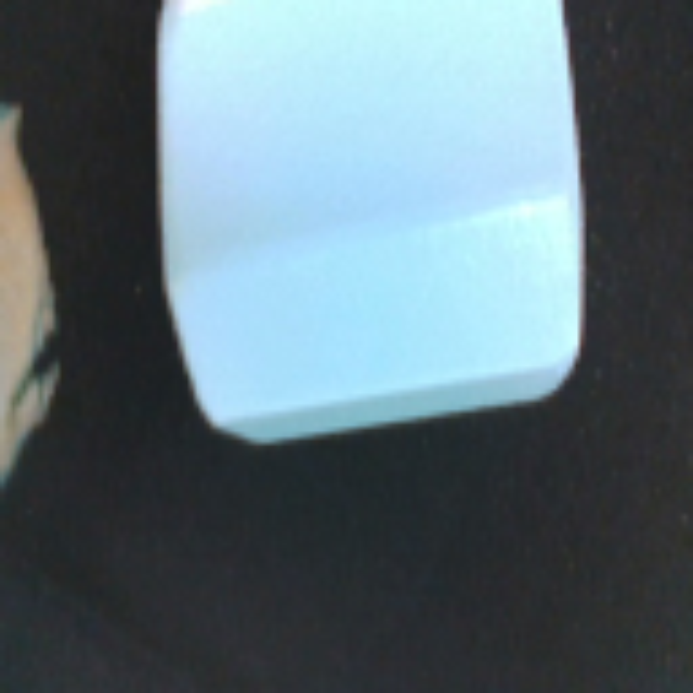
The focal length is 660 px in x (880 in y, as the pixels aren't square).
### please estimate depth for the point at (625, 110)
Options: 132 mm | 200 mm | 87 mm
132 mm

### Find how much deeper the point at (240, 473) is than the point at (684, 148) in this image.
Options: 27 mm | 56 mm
27 mm

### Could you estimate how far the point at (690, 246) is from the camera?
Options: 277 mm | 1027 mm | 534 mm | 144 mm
144 mm

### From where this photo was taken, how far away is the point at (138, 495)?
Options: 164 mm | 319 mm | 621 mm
164 mm

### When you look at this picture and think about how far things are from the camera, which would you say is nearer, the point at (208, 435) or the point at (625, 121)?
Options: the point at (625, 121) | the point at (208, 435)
the point at (625, 121)

